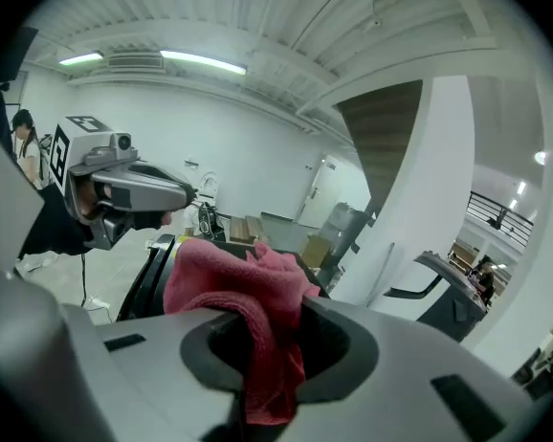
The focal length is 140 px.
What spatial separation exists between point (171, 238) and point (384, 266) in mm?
1385

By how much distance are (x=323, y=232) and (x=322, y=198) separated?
5.557ft

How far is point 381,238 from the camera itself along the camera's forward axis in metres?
0.90

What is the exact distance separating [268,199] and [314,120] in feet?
6.64

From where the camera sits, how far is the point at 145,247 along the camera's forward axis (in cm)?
160.0

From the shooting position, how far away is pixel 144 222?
0.496 feet

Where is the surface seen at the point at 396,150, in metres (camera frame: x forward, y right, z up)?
(1.549, 1.662, 0.993)

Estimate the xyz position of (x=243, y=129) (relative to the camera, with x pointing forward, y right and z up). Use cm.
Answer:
(276.4, -70.5, 195.2)

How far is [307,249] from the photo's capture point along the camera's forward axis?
7.050 feet

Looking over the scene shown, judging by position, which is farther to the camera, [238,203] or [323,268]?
[238,203]

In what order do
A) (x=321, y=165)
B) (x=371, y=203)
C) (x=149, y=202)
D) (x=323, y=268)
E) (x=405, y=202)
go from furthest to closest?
(x=321, y=165) → (x=371, y=203) → (x=323, y=268) → (x=405, y=202) → (x=149, y=202)

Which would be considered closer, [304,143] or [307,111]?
[307,111]

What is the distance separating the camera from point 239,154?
2955mm

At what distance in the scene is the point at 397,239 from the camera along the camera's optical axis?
961mm

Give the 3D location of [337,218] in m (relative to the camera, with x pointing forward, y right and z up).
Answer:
(2.317, 1.022, 0.044)

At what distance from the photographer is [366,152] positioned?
6.759 feet

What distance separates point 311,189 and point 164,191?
12.550 feet

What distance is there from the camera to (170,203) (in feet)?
0.40

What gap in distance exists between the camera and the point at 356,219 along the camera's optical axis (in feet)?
6.92

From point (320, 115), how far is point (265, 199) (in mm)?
2188

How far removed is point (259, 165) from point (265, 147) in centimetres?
40.7

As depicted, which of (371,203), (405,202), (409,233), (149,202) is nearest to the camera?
(149,202)

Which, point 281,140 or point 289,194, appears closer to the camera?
point 281,140
